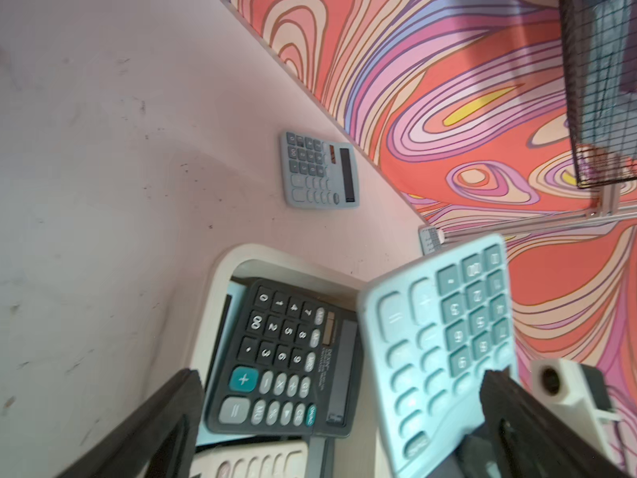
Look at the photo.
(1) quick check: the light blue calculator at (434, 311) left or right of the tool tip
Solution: Right
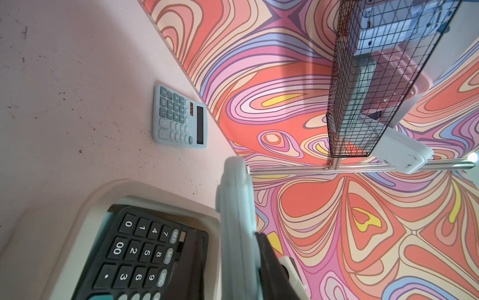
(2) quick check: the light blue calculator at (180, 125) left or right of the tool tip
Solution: Left
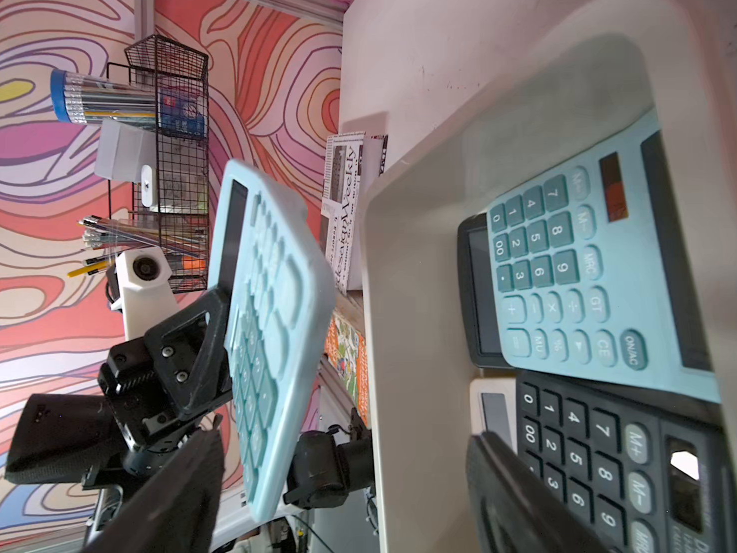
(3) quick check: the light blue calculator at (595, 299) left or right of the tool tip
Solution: Right
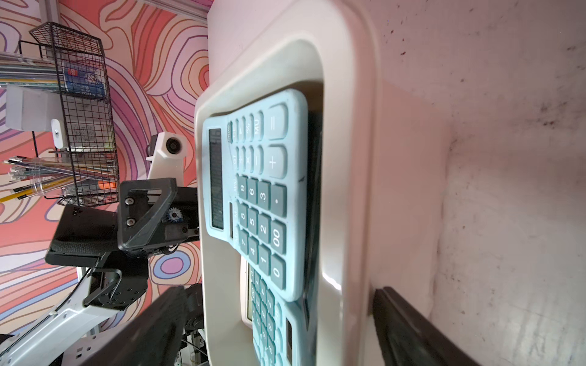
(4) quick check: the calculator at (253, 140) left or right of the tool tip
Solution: Left
